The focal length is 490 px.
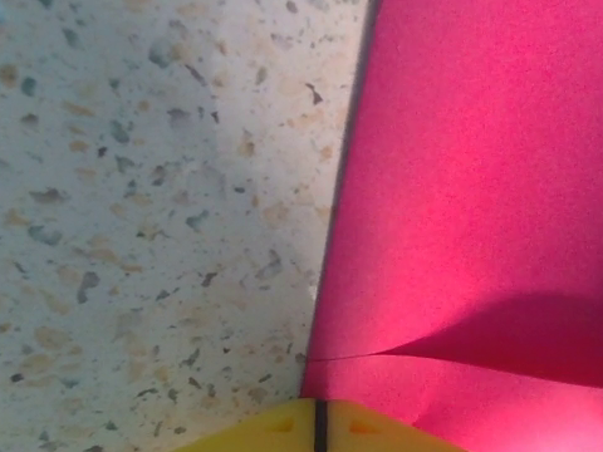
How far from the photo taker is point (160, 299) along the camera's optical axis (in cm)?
7.5

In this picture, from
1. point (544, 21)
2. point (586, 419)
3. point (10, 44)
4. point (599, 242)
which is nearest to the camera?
point (10, 44)

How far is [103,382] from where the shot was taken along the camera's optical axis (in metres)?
0.076

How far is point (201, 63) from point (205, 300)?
35 millimetres

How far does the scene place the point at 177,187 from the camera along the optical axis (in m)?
0.070

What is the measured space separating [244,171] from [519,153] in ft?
0.168

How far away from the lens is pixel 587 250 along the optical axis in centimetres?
10.3

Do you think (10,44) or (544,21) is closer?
(10,44)

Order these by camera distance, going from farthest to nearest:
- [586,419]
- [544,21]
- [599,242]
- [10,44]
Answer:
[586,419]
[599,242]
[544,21]
[10,44]

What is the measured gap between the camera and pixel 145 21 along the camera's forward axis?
0.205ft

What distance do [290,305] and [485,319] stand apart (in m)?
0.043

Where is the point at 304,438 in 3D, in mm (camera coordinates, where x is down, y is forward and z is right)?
(32, 72, 0)

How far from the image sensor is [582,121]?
9.2 cm

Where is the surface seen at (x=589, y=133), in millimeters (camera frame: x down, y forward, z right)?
(-18, 93, 56)

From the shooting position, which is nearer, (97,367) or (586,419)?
(97,367)

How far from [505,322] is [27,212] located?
0.090 m

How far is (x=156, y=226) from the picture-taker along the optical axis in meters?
0.071

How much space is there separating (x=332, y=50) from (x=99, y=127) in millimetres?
34

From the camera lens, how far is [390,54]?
0.075 meters

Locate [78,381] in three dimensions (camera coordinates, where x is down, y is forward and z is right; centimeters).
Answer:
(2.4, 7.4, -3.4)

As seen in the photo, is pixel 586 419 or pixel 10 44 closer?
pixel 10 44

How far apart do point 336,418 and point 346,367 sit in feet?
0.044

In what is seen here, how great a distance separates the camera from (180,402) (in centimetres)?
8.2
